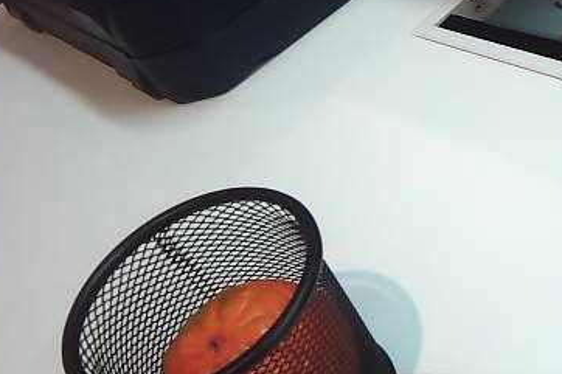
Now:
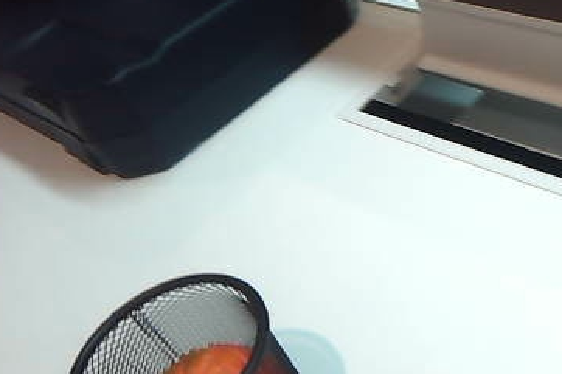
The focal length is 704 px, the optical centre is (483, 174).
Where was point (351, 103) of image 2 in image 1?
[428, 18]
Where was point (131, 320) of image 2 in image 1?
[154, 244]
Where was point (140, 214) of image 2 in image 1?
[192, 141]
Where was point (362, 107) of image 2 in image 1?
[440, 22]
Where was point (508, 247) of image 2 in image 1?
out of view
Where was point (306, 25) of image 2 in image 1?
out of view
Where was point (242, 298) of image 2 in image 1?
[292, 220]
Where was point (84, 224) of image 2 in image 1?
[132, 151]
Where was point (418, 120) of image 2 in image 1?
[506, 35]
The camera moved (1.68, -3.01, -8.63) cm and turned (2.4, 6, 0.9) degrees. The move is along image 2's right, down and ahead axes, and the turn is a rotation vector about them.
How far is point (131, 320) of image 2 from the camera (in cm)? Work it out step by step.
Match in image 1: (154, 244)
Lens distortion: small
With the camera's turn undone = (154, 244) rotated by (-2.4, -6, -0.9) degrees = (59, 285)
Disparity in x = 59 − 131 = -72 px
Pixels from centre = 59 − 483 = -424 px
Depth = (focal length × move right − pixels from centre × move ahead) / disparity = (704 × 1.68 − (-424) × (-8.63)) / (-72) = (1182.72 − 3659.12) / (-72) = -2476.4 / (-72) = 34.4 cm
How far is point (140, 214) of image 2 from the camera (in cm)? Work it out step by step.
Match in image 1: (192, 141)
Lens distortion: small
With the camera's turn undone = (192, 141) rotated by (-2.4, -6, -0.9) degrees = (101, 175)
Disparity in x = 101 − 140 = -39 px
Pixels from centre = 101 − 483 = -382 px
Depth = (focal length × move right − pixels from centre × move ahead) / disparity = (704 × 1.68 − (-382) × (-8.63)) / (-39) = (1182.72 − 3296.66) / (-39) = -2113.94 / (-39) = 54.2 cm
